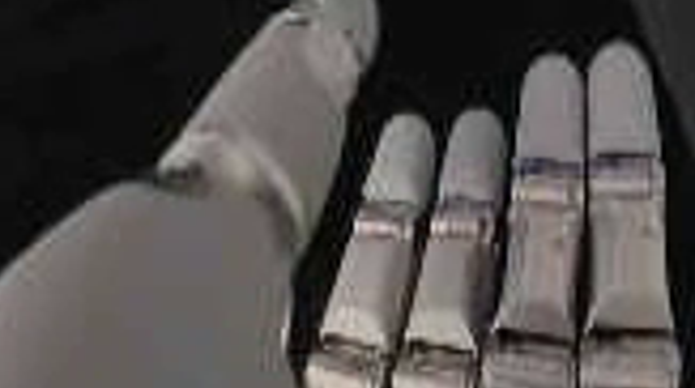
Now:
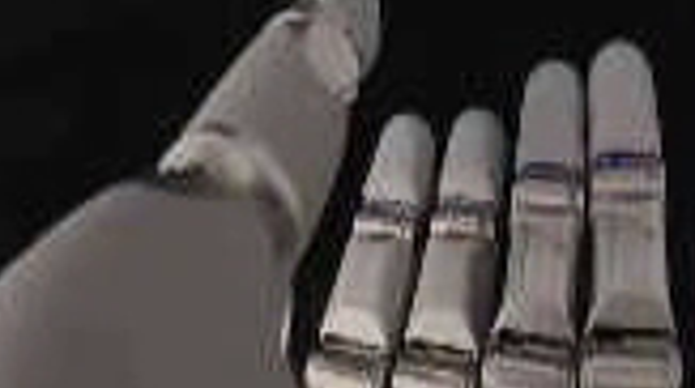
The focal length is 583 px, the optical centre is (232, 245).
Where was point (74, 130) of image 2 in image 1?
[32, 173]
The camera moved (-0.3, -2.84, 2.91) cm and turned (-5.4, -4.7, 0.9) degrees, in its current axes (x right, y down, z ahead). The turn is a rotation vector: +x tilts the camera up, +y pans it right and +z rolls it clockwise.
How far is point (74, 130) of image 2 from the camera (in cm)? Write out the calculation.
In image 1: (32, 173)
Lens distortion: too large to triangulate
Estimated depth ≈ 81.4 cm
